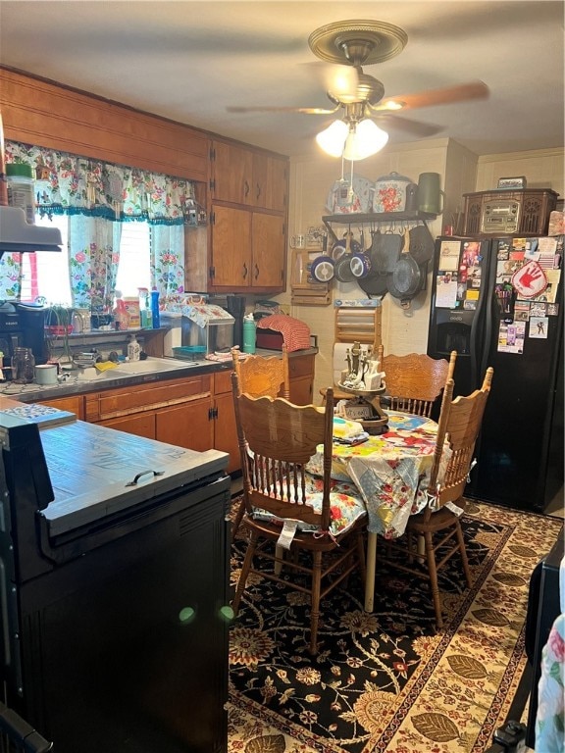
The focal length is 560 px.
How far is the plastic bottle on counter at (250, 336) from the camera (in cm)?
427.7
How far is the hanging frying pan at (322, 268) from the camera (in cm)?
463.7
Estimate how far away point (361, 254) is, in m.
4.379
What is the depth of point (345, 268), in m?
4.531
